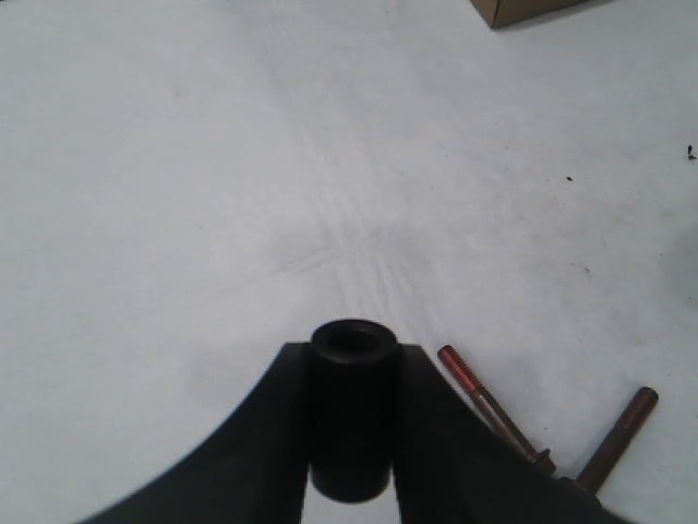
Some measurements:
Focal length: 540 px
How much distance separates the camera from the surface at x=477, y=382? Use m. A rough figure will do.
That's 0.27 metres.
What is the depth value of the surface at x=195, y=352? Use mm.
About 286 millimetres.
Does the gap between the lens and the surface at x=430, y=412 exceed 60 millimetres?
yes
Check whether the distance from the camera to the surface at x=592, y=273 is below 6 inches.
no
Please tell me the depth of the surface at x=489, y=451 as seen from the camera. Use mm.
Estimated at 77 millimetres.
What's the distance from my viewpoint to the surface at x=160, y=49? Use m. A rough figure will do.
Roughly 0.39 metres from the viewpoint.
